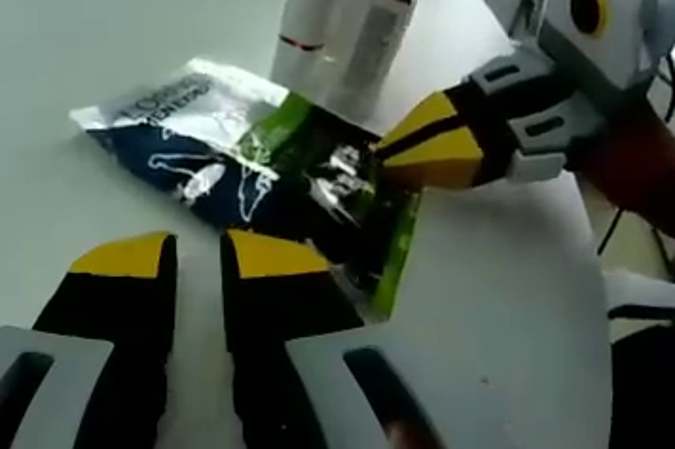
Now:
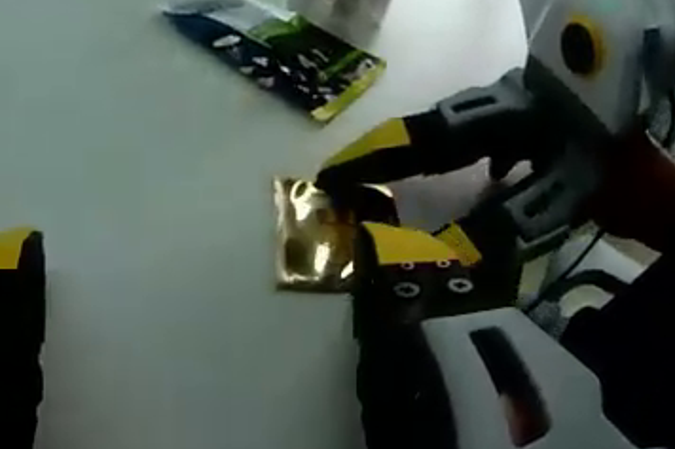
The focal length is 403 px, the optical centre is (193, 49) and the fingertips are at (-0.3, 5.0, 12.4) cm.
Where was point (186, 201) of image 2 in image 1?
out of view
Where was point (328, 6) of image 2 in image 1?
[335, 74]
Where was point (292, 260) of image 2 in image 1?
out of view
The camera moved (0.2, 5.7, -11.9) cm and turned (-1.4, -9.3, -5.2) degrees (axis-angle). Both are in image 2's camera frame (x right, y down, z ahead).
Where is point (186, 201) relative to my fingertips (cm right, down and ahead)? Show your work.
In image 1: out of view, so can't triangulate
Depth by eye ≈ 16.2 cm
Right of the camera ≈ -0.3 cm
Down from the camera ≈ 6.4 cm
Offset = (right, down, depth) - fingertips = (-0.3, 6.4, 16.2) - (-0.3, 5.0, 12.4) = (0.0, 1.4, 3.8) cm
Between the fingers? no
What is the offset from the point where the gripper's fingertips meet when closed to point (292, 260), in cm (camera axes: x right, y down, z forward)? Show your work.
In image 1: out of view, so can't triangulate
Depth by eye ≈ 14.1 cm
Right of the camera ≈ 4.0 cm
Down from the camera ≈ 8.4 cm
Offset = (right, down, depth) - fingertips = (4.0, 8.4, 14.1) - (-0.3, 5.0, 12.4) = (4.3, 3.4, 1.7) cm
Between the fingers? no
